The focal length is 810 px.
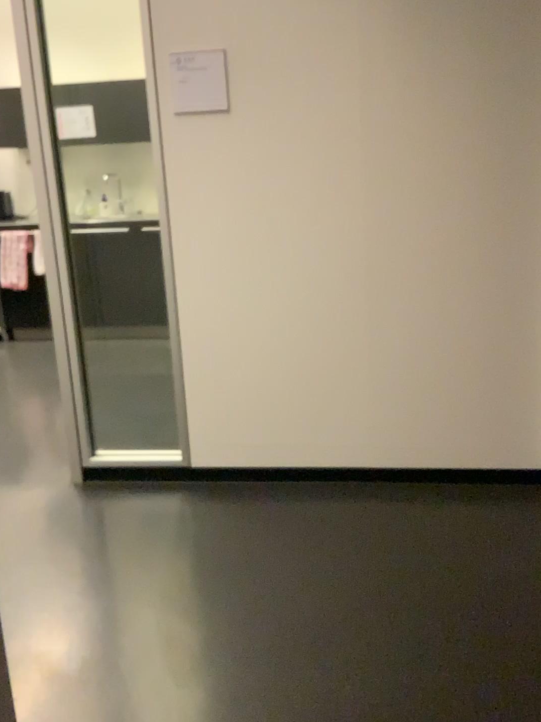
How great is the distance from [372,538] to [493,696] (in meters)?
0.91

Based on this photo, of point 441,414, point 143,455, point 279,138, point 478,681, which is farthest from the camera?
point 143,455

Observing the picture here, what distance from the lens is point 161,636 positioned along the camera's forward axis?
2335mm

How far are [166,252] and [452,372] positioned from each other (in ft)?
3.95

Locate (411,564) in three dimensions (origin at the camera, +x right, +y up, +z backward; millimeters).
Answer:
(461, -669, -2672)

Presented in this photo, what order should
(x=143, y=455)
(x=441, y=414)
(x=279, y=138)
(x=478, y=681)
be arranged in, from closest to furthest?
(x=478, y=681) < (x=279, y=138) < (x=441, y=414) < (x=143, y=455)

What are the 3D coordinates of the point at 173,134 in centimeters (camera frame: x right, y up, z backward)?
(-37, 85, -305)

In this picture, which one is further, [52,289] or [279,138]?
[52,289]

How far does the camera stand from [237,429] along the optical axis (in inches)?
131

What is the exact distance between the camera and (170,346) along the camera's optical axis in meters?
3.28

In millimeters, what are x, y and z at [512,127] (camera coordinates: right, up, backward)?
(864, 832, -2860)

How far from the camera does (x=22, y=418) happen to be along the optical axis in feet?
14.8

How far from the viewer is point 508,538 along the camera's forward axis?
9.26 feet

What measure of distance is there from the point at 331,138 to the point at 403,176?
0.98 ft

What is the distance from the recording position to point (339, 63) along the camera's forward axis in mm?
2889

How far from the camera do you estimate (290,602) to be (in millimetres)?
2475

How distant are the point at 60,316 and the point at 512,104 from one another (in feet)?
6.27

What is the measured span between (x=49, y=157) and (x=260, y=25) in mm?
958

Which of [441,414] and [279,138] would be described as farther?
[441,414]

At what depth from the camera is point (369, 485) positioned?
10.9 feet

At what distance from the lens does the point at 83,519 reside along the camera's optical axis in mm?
3125

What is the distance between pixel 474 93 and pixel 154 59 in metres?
1.17
